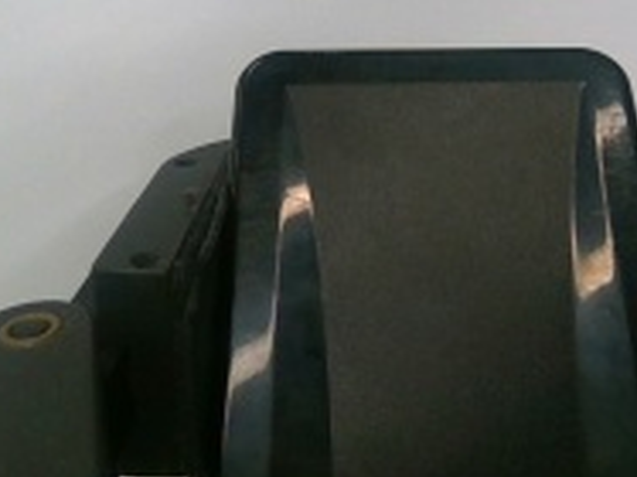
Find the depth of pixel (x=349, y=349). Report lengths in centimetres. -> Approximately 7.8 centimetres
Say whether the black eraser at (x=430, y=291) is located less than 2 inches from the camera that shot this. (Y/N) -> N
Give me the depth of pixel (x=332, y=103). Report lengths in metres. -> Approximately 0.089 metres
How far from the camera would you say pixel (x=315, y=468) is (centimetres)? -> Approximately 7.3 centimetres
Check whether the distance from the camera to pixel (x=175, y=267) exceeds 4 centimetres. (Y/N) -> Y
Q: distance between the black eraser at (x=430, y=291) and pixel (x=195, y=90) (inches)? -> Approximately 2.9 inches
